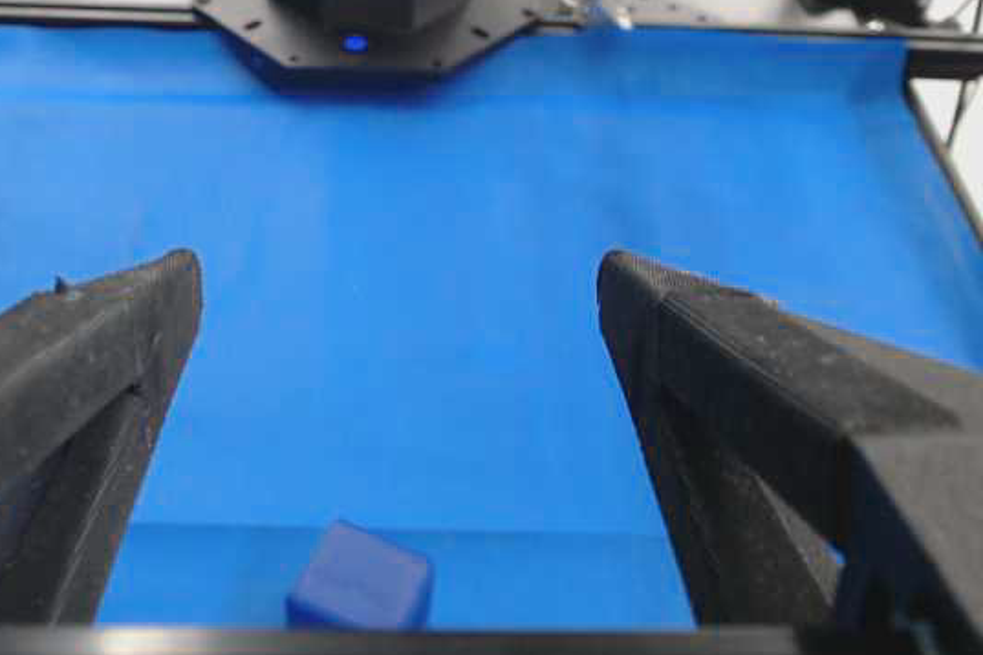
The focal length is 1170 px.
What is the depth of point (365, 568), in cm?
38.1
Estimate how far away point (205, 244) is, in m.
0.570
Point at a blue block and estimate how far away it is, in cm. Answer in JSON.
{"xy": [363, 580], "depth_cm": 37.7}
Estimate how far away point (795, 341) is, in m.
0.116
